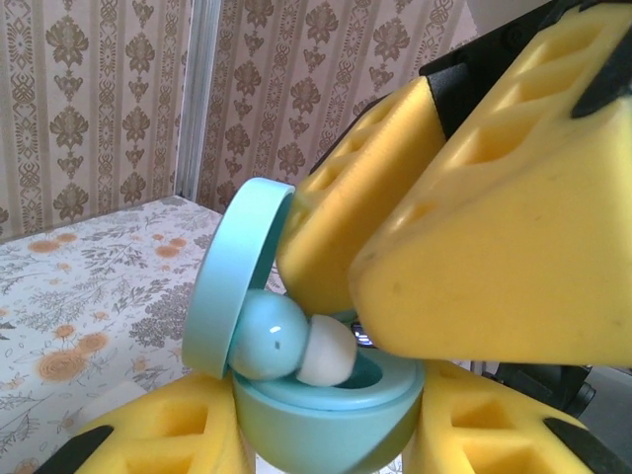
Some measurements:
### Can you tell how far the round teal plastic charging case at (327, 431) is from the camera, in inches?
Somewhere near 2.6 in.

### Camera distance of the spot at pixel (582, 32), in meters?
It's 0.061 m away.

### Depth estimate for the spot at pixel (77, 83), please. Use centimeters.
The camera is 63.4 cm from the spot at pixel (77, 83).

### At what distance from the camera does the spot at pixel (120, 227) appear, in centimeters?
Close to 70.8 cm.

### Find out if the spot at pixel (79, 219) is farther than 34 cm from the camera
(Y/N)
Y.

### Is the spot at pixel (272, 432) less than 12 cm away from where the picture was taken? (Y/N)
Y.

